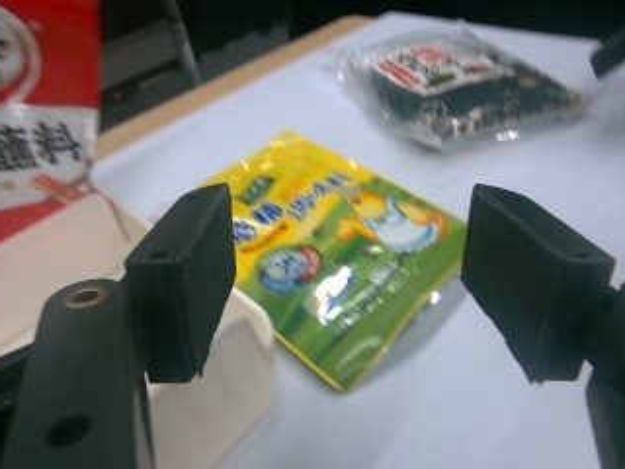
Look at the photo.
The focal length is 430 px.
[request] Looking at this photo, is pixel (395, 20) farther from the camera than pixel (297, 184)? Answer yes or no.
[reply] Yes.
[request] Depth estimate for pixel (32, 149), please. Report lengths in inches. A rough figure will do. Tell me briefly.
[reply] From the viewpoint of this photo, pixel (32, 149) is 10 inches away.
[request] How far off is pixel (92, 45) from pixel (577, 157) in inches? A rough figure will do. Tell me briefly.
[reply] The estimated distance from pixel (92, 45) to pixel (577, 157) is 15 inches.
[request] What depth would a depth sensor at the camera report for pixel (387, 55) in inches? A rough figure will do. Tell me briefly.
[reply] From the viewpoint of this photo, pixel (387, 55) is 19 inches away.
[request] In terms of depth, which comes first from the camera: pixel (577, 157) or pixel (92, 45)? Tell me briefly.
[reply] Between pixel (577, 157) and pixel (92, 45), the lens is nearest to pixel (92, 45).
